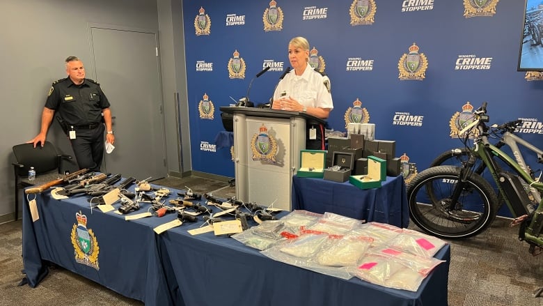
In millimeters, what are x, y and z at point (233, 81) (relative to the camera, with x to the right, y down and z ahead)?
(-528, -998, 5426)

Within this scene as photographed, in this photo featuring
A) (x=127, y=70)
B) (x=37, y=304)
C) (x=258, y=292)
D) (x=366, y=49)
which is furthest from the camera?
(x=127, y=70)

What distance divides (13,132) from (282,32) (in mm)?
3269

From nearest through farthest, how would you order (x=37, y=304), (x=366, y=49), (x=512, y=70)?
1. (x=37, y=304)
2. (x=512, y=70)
3. (x=366, y=49)

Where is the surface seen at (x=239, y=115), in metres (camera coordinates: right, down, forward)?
(-0.27, -0.32, 3.28)

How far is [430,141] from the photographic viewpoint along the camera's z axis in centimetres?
423

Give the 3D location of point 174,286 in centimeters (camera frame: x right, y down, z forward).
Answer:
(-54, 74, 217)

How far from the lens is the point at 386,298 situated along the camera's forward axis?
1.46 meters

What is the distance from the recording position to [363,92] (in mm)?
4504

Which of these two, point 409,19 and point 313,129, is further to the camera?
point 409,19

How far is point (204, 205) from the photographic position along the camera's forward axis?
8.16 ft

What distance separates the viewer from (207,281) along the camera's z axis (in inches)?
78.1

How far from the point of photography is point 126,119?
534 centimetres

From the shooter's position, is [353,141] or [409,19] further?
[409,19]

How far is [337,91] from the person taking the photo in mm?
4684

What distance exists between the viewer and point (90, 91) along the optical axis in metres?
4.52

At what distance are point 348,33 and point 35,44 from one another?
11.5 ft

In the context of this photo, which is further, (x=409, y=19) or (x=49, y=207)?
(x=409, y=19)

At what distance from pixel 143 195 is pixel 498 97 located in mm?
3429

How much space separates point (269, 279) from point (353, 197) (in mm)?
1116

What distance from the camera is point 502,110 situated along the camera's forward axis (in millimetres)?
3832

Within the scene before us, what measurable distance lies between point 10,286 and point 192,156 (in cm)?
343

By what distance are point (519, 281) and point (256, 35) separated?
12.8 feet
